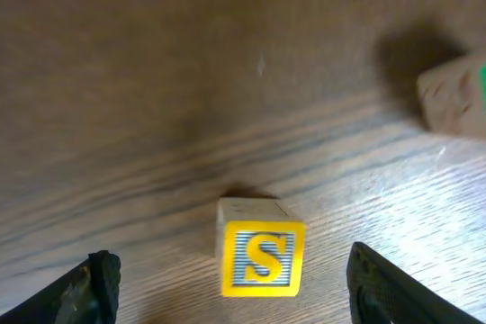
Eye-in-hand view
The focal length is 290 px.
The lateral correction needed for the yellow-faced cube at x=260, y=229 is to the right.
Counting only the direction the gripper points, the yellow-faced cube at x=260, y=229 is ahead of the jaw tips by 1.6 centimetres.
